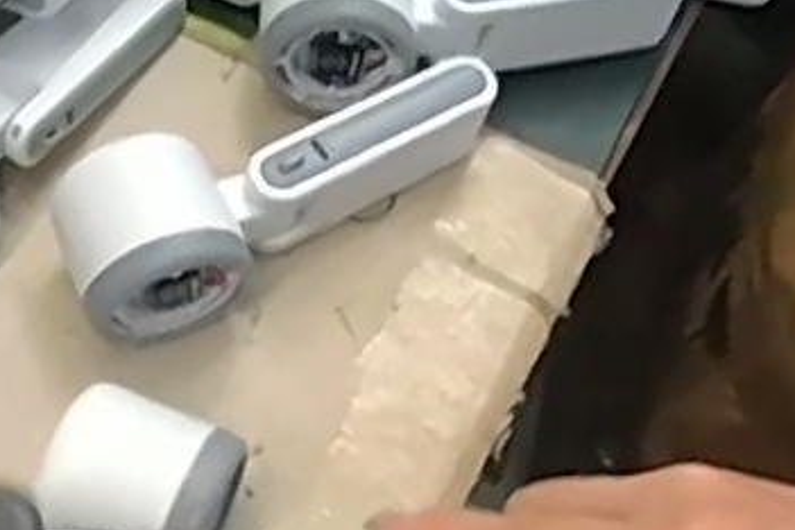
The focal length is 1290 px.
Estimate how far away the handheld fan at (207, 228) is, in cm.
46.0
